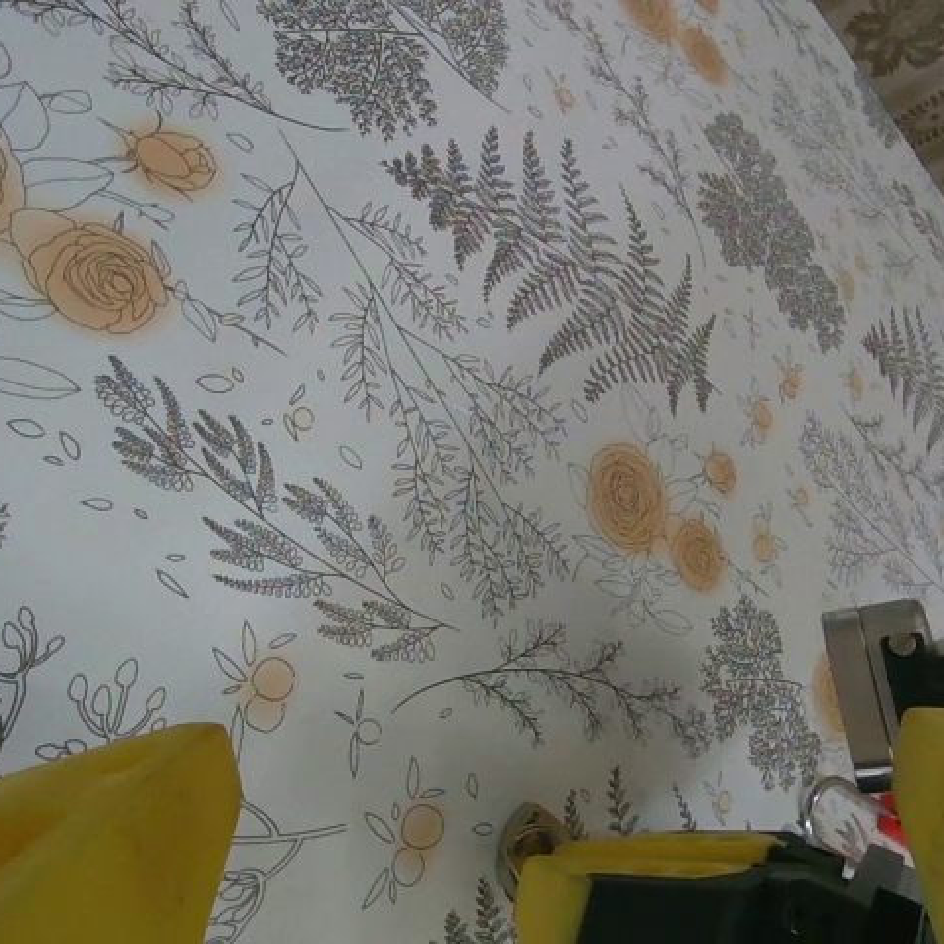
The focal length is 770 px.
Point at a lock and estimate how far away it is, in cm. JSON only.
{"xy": [530, 834], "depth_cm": 22.3}
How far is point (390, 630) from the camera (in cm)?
20.9
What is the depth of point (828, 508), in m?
0.363
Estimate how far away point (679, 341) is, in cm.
31.6
